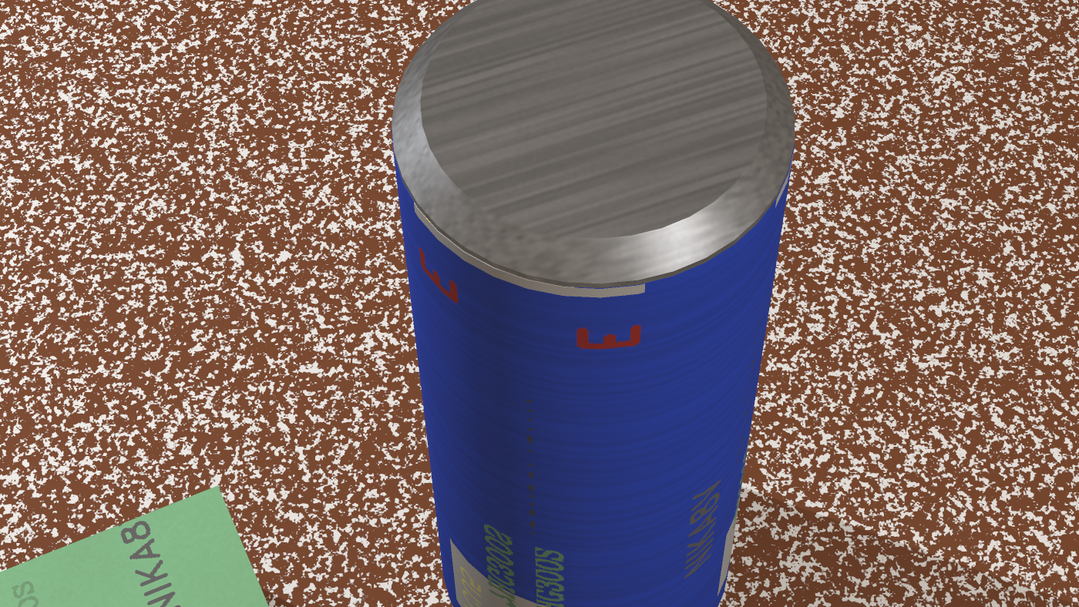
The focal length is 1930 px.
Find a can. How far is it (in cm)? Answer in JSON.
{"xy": [590, 290], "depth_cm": 24.0}
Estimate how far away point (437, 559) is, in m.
0.362
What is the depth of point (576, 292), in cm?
24.0
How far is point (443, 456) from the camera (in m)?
0.300
